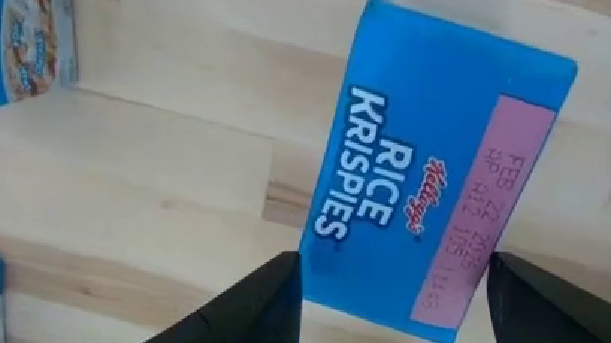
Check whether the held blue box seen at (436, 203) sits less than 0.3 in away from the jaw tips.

No

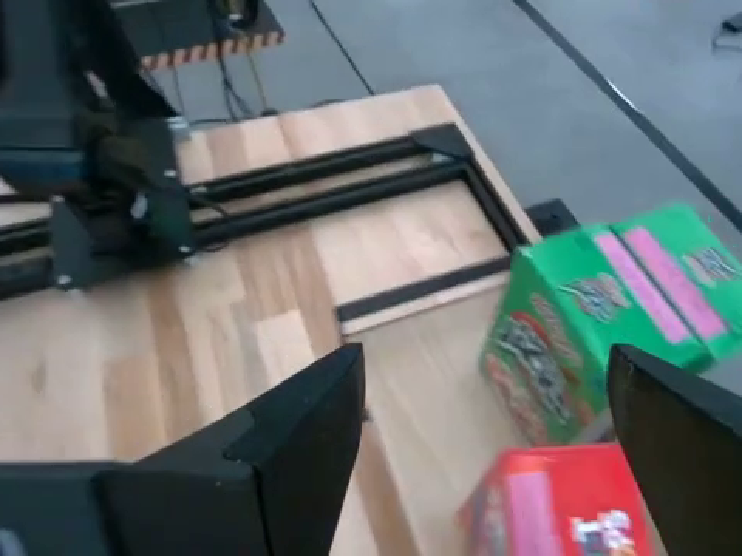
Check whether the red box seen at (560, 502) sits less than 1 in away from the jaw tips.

No

